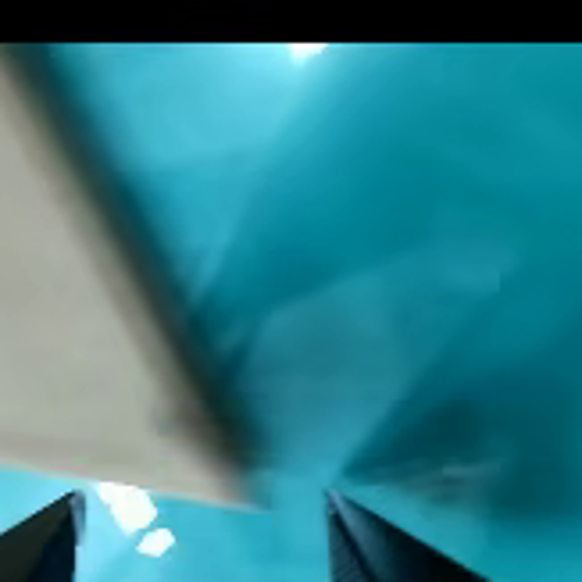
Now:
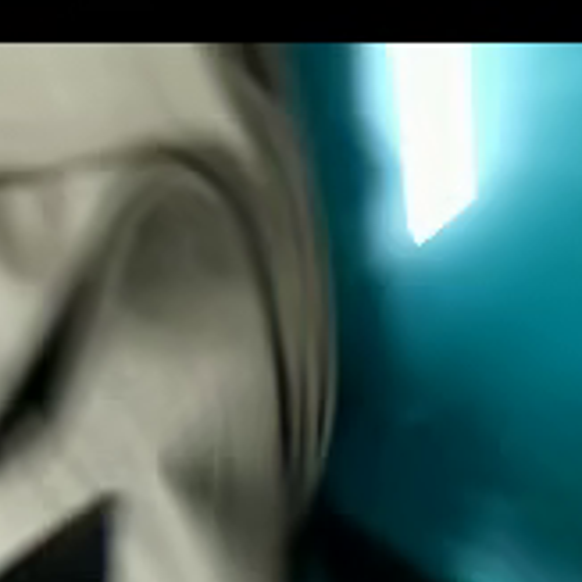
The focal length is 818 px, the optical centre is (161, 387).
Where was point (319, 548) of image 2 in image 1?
on the gripper
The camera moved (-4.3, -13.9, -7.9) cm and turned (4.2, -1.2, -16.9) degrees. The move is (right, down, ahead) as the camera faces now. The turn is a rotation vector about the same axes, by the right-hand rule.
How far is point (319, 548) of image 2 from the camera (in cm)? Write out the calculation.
Same point in image 1: it moves with the camera, so can't triangulate
Depth by eye ≈ 13.9 cm
